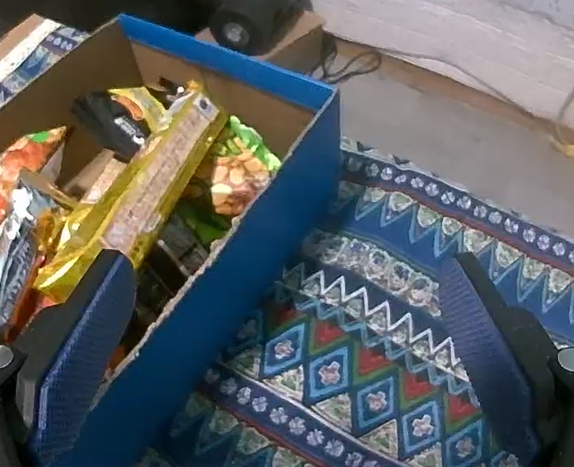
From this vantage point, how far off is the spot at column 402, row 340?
Approx. 32.8 centimetres
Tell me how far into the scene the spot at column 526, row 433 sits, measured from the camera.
Approx. 7.1 centimetres
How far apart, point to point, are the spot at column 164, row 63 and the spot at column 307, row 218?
Approx. 18.5 centimetres
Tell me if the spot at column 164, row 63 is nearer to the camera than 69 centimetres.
Yes
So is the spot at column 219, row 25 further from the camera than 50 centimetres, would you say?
Yes
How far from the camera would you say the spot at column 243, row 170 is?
Approx. 33.1 centimetres
